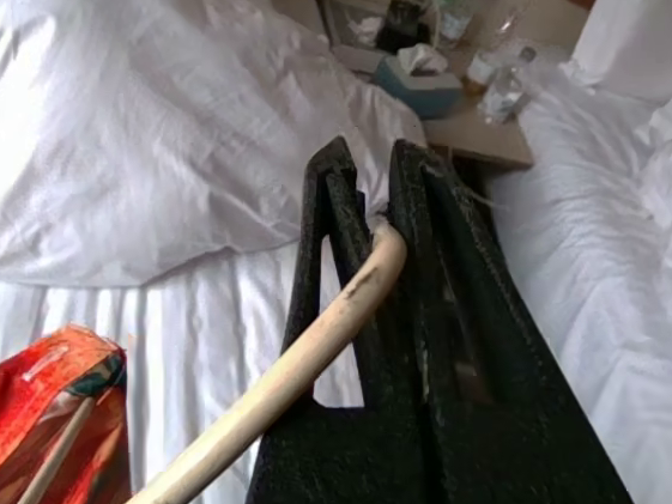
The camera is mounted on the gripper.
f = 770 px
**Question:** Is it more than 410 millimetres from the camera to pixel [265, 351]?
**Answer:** yes

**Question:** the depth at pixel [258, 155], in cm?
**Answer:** 100.9 centimetres

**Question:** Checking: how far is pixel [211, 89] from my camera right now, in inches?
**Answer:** 38.2 inches

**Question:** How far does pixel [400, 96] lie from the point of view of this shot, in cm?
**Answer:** 158.2 centimetres

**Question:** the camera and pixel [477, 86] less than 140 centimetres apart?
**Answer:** no

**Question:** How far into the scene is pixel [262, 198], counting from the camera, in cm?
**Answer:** 103.1 centimetres

